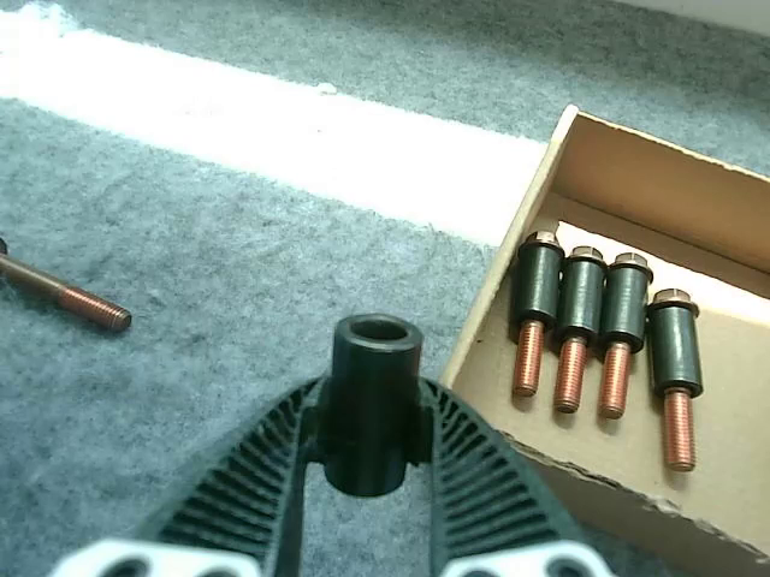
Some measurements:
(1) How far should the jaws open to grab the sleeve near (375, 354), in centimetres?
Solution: ~2.1 centimetres
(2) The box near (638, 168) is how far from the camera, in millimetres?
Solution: ~249 millimetres
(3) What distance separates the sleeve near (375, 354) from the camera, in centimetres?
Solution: ~11.1 centimetres
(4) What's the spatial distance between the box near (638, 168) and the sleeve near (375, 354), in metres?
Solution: ~0.192 metres
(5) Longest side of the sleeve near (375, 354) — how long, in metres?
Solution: ~0.040 metres
